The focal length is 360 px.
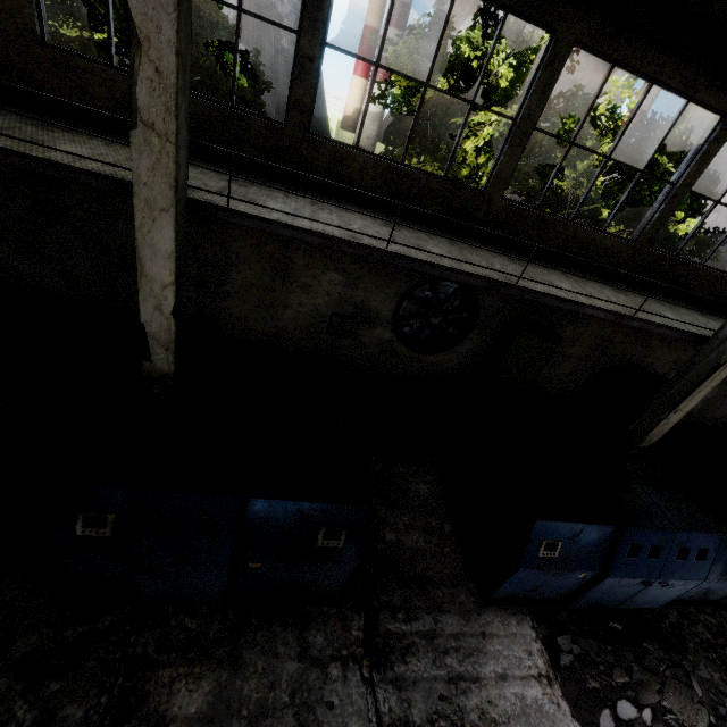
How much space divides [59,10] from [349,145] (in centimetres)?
826

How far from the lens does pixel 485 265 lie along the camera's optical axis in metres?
6.49

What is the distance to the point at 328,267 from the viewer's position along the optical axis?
8.09 m

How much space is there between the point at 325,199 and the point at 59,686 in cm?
765

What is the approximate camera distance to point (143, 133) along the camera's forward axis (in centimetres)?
390

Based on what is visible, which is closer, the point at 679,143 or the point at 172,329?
the point at 172,329

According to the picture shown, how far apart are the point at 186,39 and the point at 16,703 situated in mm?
6867

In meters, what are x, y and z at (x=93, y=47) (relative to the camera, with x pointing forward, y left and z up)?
(9.89, 7.34, 8.61)

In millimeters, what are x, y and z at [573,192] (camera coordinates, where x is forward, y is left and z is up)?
(18406, -10612, 8657)

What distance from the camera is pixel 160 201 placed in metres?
4.30

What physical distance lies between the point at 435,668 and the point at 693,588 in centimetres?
525

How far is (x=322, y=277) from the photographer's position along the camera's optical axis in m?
8.22

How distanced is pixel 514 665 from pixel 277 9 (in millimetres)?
75131

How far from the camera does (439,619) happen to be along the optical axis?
211 inches

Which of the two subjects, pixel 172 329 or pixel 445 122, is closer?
pixel 172 329

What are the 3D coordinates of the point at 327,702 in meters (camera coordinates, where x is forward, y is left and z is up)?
(4.25, 0.42, -3.97)

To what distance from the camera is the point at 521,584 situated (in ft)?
18.3

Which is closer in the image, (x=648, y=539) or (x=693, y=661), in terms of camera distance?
(x=648, y=539)

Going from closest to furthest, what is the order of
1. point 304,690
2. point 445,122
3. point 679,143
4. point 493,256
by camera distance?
point 304,690, point 493,256, point 445,122, point 679,143

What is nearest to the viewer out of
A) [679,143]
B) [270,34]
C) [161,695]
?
[161,695]

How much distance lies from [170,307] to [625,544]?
753cm

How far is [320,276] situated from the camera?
8.20 meters

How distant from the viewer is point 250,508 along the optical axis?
13.6 ft
